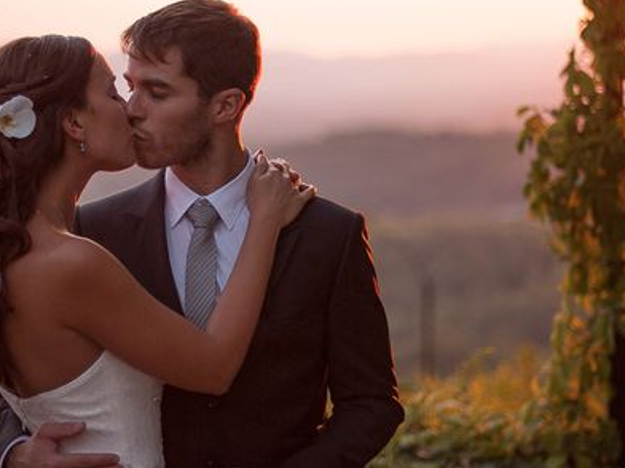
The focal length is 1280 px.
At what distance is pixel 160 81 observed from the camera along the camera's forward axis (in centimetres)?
305

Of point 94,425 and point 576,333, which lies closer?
point 94,425

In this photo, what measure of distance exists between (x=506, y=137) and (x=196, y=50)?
201 feet

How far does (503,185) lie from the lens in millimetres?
67938

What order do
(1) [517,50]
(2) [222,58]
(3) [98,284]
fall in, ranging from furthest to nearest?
(1) [517,50] → (2) [222,58] → (3) [98,284]

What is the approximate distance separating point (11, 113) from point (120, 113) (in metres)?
0.26

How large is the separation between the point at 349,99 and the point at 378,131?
545 inches

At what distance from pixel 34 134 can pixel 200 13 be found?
24.1 inches

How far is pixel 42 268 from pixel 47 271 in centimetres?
1

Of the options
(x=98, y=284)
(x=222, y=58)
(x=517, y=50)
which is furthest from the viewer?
(x=517, y=50)

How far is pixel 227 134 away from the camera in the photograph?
3157 millimetres

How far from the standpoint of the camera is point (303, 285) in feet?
9.88

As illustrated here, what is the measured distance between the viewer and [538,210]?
4974mm

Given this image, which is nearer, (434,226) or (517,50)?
(517,50)

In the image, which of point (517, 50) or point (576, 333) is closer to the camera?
point (576, 333)

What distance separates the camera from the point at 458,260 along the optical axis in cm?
6791

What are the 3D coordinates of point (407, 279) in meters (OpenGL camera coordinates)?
(5.34, -2.56, -71.86)

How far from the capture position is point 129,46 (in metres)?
3.08

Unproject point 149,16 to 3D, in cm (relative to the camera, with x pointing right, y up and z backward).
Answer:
(-40, 53, -310)

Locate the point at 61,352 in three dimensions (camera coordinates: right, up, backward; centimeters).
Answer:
(-53, -25, -269)

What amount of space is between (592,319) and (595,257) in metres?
0.26

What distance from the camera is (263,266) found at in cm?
293

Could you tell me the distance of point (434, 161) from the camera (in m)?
67.6
